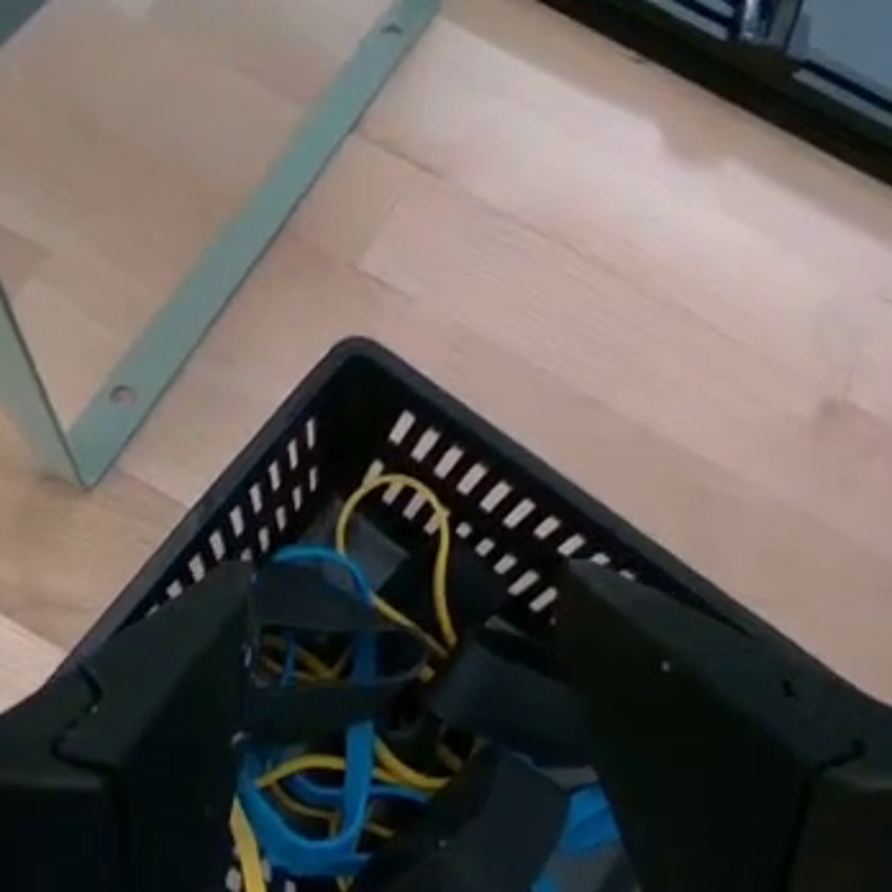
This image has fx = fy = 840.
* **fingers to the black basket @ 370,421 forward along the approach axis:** 97 mm
